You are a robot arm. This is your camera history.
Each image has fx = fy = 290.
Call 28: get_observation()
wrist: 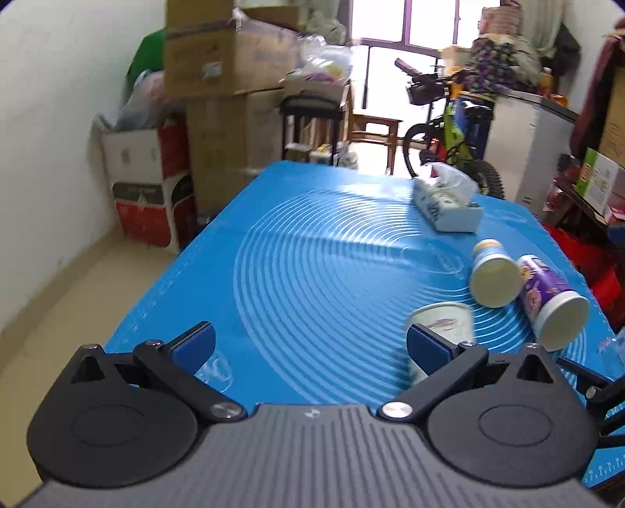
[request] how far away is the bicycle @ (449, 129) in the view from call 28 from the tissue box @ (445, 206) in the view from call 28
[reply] Approx. 1056 millimetres
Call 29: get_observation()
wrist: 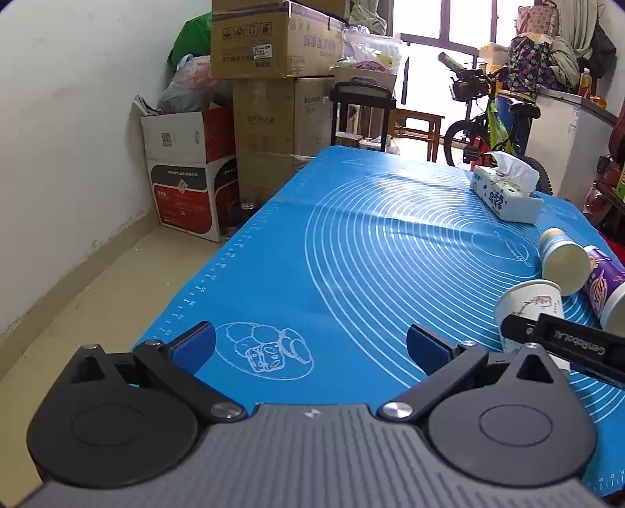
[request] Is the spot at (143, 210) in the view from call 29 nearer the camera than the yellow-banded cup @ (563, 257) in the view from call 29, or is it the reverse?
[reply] The yellow-banded cup @ (563, 257) in the view from call 29
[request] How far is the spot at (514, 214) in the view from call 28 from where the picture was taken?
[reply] Approx. 574 millimetres
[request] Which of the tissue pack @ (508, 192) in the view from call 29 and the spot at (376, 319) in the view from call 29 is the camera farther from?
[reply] The tissue pack @ (508, 192) in the view from call 29
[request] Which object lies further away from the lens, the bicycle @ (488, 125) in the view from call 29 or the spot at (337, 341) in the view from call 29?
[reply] The bicycle @ (488, 125) in the view from call 29
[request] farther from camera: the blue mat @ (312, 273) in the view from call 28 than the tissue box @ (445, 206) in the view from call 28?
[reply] No
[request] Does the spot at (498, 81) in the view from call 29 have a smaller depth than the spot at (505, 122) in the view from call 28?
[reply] Yes
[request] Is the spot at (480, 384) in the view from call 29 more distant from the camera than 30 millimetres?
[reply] Yes
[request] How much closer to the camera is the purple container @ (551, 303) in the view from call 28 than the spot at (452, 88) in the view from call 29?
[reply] 1006 millimetres
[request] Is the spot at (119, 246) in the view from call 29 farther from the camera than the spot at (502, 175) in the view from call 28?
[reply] No
